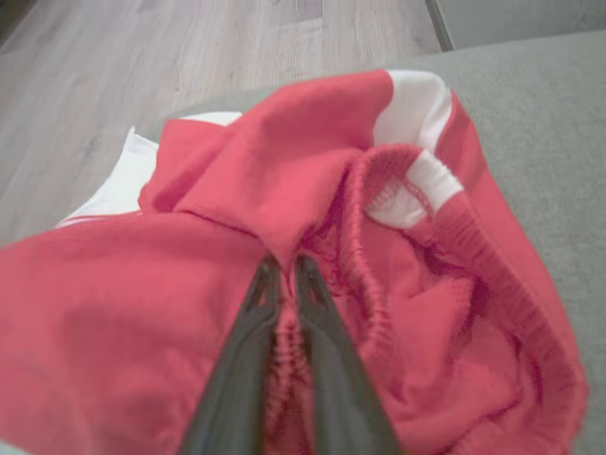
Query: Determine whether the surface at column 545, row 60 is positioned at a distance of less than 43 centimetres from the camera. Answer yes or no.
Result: Yes.
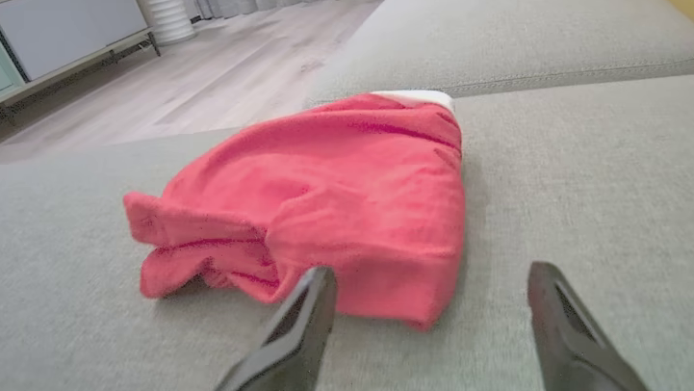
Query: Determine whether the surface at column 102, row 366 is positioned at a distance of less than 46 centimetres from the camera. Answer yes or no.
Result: Yes.
